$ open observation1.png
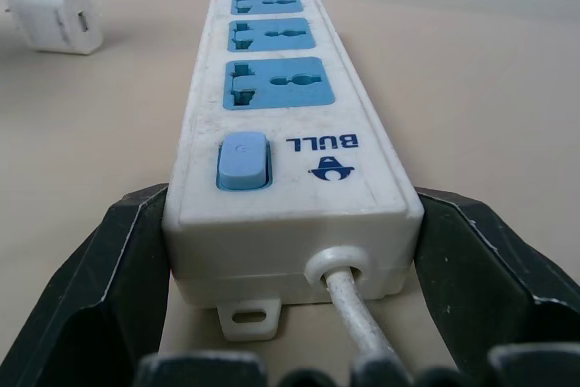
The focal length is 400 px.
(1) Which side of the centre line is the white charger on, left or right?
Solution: left
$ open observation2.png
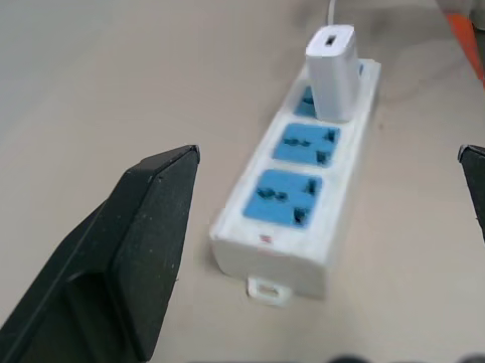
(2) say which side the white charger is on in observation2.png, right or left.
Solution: right
